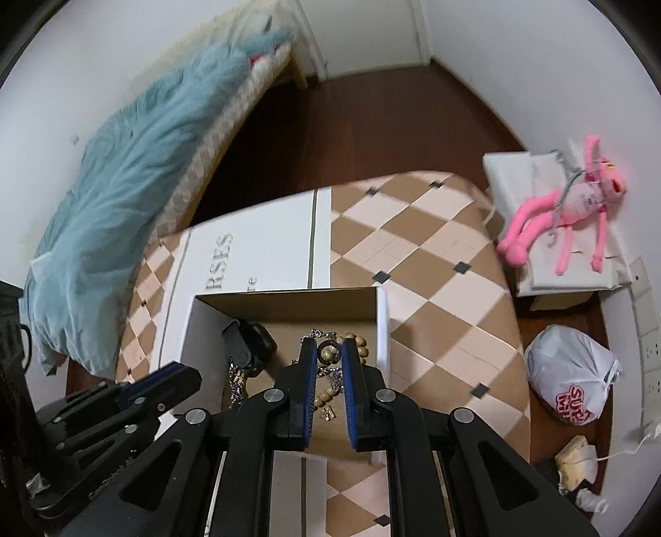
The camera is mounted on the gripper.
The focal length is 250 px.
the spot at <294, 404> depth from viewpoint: 75 millimetres
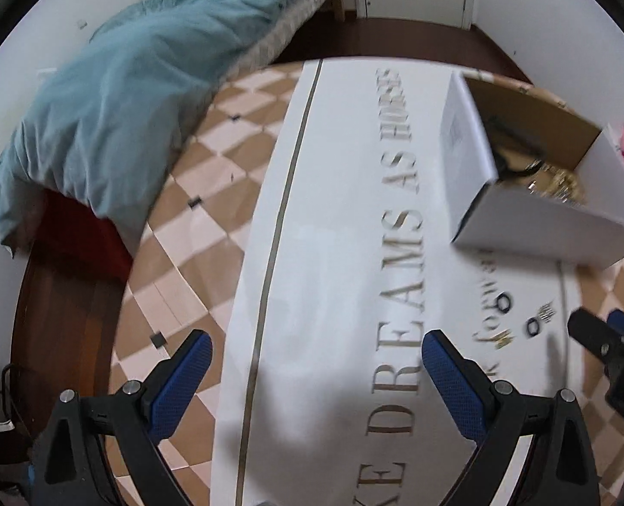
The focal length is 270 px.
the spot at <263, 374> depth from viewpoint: 149 millimetres
